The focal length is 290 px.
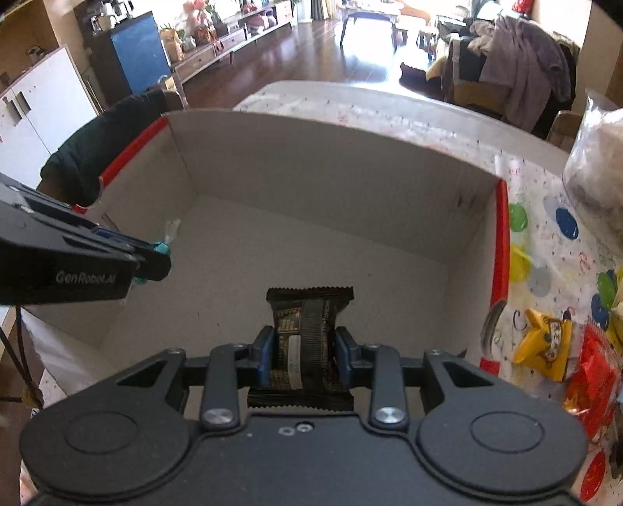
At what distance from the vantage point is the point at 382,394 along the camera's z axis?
0.066 m

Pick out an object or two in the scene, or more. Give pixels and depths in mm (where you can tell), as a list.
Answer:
- dotted cloth (545,241): 242 mm
- teal candy (162,247)
- black snack packet (307,311): 138 mm

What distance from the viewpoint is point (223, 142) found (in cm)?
22.9

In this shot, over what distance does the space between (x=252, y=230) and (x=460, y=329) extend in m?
0.199

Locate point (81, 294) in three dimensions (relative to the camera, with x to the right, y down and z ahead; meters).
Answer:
(-0.076, 0.010, 0.077)

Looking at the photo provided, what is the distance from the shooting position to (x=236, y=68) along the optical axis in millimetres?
2297

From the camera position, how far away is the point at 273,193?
0.257 m

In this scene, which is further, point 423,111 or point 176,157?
point 423,111

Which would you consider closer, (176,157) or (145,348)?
(145,348)

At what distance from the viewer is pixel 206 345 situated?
0.218 m

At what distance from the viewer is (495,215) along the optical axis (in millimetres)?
141

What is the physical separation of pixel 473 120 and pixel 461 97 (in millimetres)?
1490

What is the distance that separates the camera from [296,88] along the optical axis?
1.412 feet

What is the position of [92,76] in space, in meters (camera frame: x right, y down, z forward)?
(-1.523, -1.357, 1.306)

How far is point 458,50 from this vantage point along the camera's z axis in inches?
44.38

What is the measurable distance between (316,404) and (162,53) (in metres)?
2.379

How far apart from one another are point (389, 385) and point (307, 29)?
4.396m

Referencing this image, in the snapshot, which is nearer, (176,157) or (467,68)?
(176,157)
